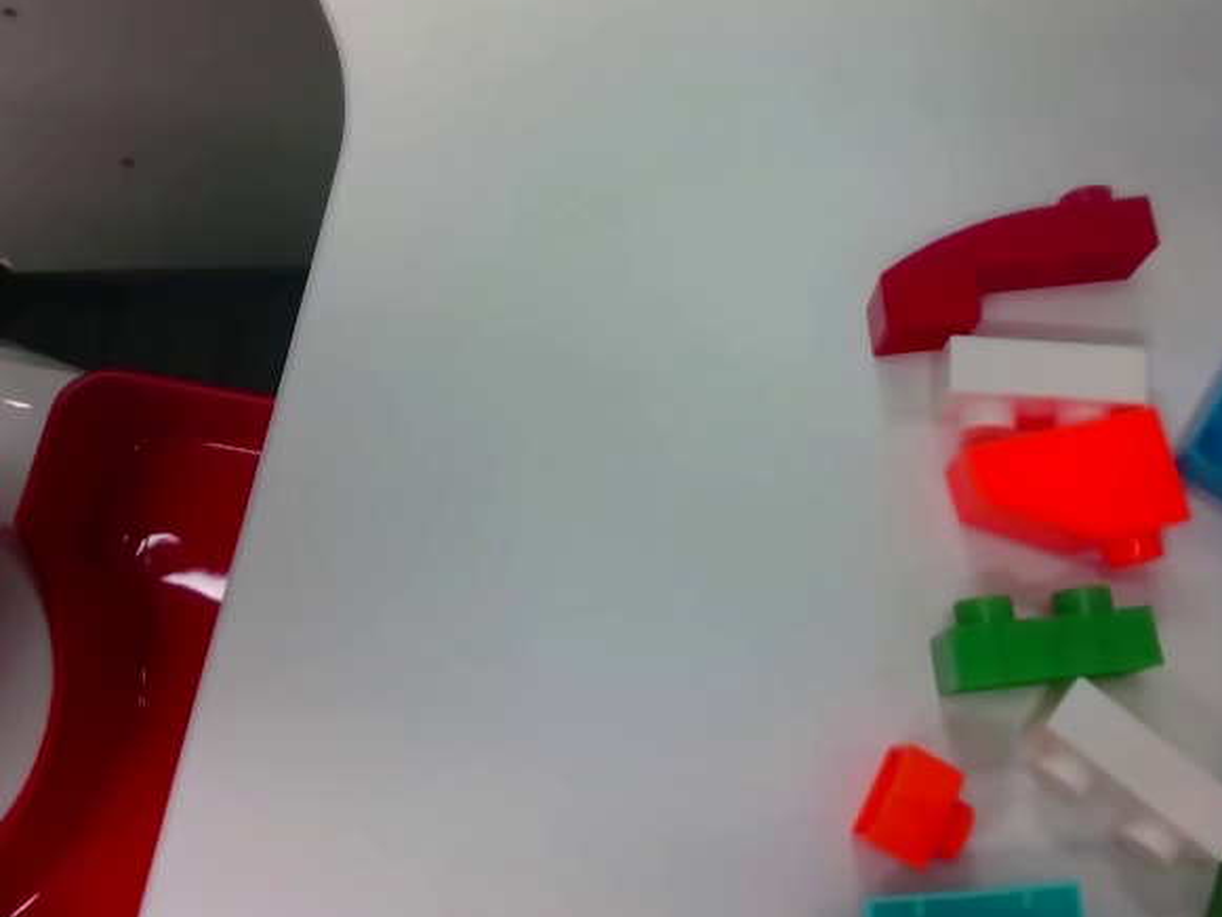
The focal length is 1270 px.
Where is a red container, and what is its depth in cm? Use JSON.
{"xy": [133, 505], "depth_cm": 71.1}
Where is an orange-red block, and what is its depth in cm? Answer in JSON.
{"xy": [913, 819], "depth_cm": 18.8}
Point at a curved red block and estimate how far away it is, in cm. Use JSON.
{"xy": [1082, 240], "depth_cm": 21.3}
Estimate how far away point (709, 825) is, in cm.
19.9
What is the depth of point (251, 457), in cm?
72.6
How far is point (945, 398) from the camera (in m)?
0.21
